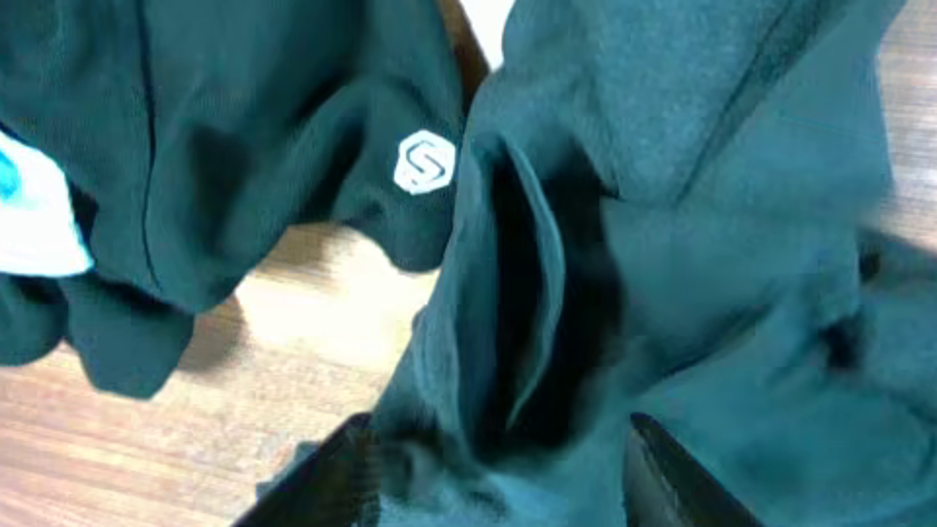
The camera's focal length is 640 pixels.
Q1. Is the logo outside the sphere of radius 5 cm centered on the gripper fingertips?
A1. yes

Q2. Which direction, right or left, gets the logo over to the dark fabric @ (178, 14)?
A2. left

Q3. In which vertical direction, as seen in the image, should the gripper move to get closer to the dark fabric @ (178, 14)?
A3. up

